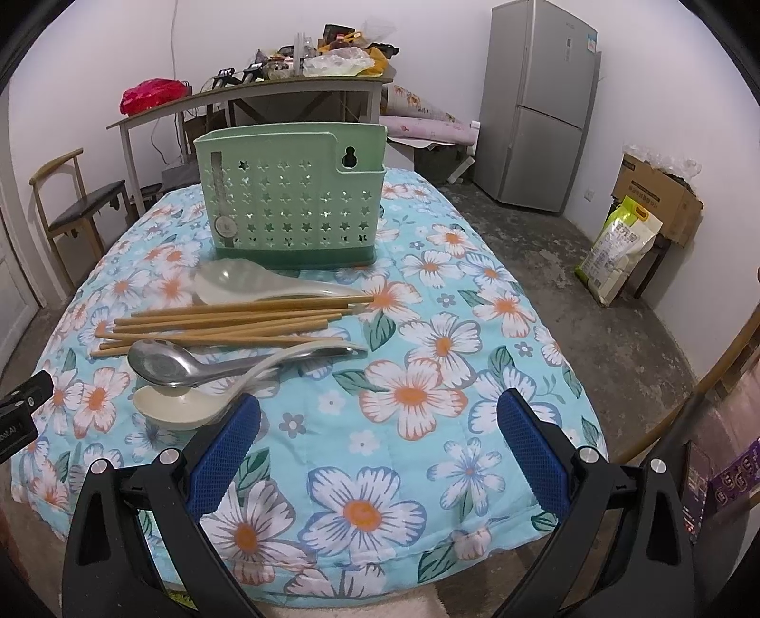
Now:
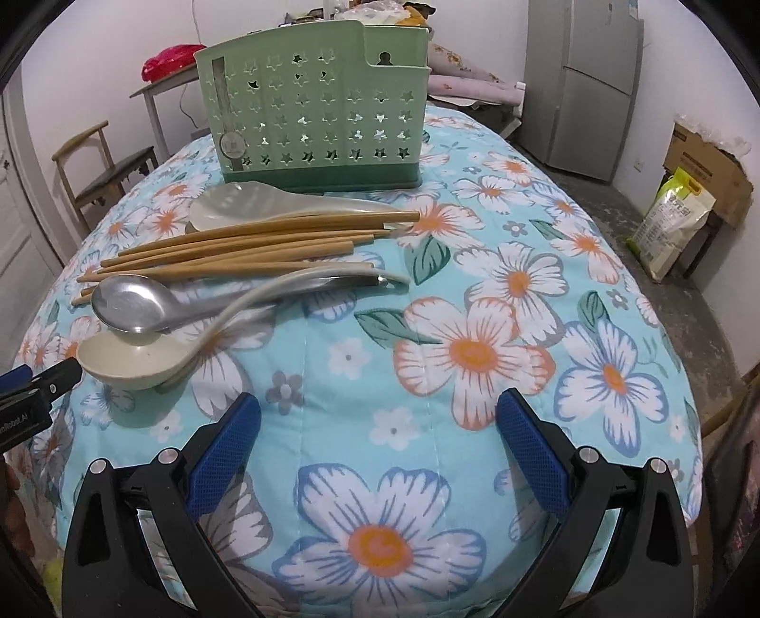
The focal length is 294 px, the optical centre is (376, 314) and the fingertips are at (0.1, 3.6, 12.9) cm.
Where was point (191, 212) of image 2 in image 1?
[195, 284]
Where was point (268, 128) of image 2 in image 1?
[257, 217]
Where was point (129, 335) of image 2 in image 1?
[166, 389]
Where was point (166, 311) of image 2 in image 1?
[192, 370]
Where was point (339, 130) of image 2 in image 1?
[313, 222]
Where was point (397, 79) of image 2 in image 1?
[360, 183]
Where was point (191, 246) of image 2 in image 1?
[202, 317]
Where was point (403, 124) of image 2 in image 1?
[362, 218]
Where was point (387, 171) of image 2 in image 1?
[349, 253]
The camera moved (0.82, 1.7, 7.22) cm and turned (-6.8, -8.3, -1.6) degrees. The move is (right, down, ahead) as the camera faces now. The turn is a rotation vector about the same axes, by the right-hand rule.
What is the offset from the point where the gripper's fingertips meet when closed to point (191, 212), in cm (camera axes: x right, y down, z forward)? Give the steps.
Same point in image 1: (195, 284)
Lens distortion: too large to triangulate
Depth ≈ 18.2 cm
Right of the camera ≈ -14.2 cm
Down from the camera ≈ -7.8 cm
From the fingertips = (right, down, depth) - fingertips = (-14.2, -7.8, 18.2) - (0.1, 3.6, 12.9) = (-14.3, -11.4, 5.3) cm
Is that point where the fingertips would close? no
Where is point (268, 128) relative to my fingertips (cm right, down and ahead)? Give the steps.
Same point in image 1: (257, 217)
Lens distortion: too large to triangulate
Depth ≈ 17.8 cm
Right of the camera ≈ -8.2 cm
Down from the camera ≈ -14.1 cm
From the fingertips = (right, down, depth) - fingertips = (-8.2, -14.1, 17.8) - (0.1, 3.6, 12.9) = (-8.3, -17.7, 4.9) cm
Is that point where the fingertips would close? no
